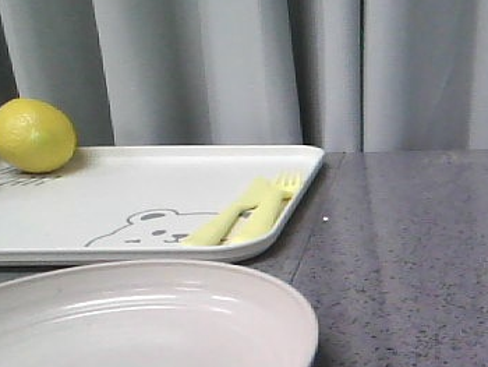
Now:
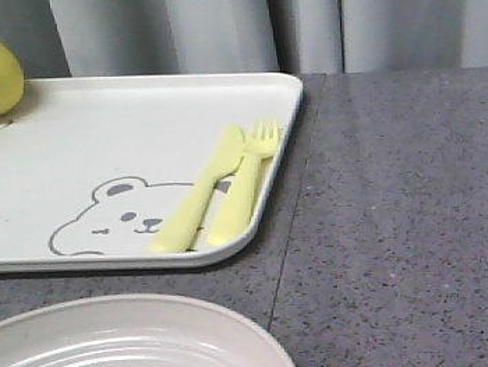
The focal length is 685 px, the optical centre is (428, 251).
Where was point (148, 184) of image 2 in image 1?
[179, 213]
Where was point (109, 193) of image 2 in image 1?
[142, 218]
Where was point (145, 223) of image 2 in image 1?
[174, 236]
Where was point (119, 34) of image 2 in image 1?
[163, 116]
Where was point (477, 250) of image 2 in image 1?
[479, 256]
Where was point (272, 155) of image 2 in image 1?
[292, 196]
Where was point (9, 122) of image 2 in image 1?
[56, 176]
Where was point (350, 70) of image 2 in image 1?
[368, 150]
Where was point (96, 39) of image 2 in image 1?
[143, 118]
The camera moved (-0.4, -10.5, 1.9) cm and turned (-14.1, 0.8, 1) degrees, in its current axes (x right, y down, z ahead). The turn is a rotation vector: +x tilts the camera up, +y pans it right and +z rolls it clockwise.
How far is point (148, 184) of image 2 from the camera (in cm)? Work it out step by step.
Match in image 1: (179, 213)
Lens distortion: small
With the camera's turn undone = (179, 213) rotated by (14.1, -0.8, -1) degrees = (154, 42)
Parallax in y = 42 - 184 = -142 px
Pixels from centre = 42 - 251 = -209 px
Depth = (focal length * move down - pixels from centre * move ahead) / parallax = (685 * (-10.5) - (-209) * 1.9) / (-142) = (-7192.5 - (-397.1)) / (-142) = -6795.4 / (-142) = 47.9 cm
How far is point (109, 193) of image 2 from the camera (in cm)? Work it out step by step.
Match in image 1: (142, 218)
Lens distortion: small
With the camera's turn undone = (142, 218) rotated by (14.1, -0.8, -1) degrees = (116, 48)
Parallax in y = 48 - 193 = -145 px
Pixels from centre = 48 - 251 = -203 px
Depth = (focal length * move down - pixels from centre * move ahead) / parallax = (685 * (-10.5) - (-203) * 1.9) / (-145) = (-7192.5 - (-385.7)) / (-145) = -6806.8 / (-145) = 46.9 cm
